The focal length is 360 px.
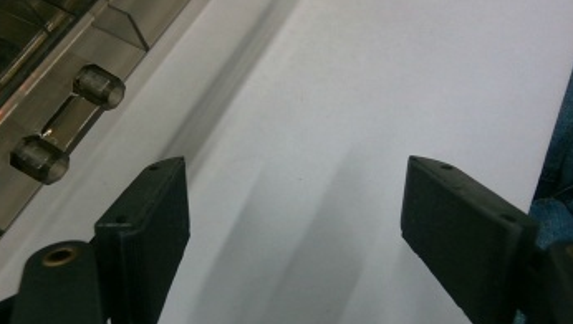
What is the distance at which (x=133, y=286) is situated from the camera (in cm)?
6.5

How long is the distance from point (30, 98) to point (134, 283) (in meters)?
0.058

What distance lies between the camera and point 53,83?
0.298ft

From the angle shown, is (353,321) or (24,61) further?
(24,61)

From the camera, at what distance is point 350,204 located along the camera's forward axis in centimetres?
13.4

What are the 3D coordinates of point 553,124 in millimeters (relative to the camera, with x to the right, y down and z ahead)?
(103, -14, 143)

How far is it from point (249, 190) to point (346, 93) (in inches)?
2.27

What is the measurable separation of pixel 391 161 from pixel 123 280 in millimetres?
105

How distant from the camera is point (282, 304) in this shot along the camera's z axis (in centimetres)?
12.2

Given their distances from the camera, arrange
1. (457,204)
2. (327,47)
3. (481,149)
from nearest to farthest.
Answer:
1. (457,204)
2. (481,149)
3. (327,47)

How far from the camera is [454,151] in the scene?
5.51 inches

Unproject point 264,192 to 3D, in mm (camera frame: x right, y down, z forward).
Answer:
(-9, 12, 136)

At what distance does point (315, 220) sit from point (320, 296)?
0.085ft

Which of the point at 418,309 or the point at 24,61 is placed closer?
the point at 418,309

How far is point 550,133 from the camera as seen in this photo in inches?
5.59

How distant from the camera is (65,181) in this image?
0.140 m

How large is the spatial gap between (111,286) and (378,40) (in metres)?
0.142

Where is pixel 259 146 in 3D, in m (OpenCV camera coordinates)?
(-0.011, -0.006, 0.143)

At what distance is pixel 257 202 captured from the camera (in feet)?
0.443

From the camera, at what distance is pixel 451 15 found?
164mm

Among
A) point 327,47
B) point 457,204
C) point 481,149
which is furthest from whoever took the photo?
point 327,47

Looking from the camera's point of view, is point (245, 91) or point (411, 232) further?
point (245, 91)

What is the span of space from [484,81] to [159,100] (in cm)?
13.6
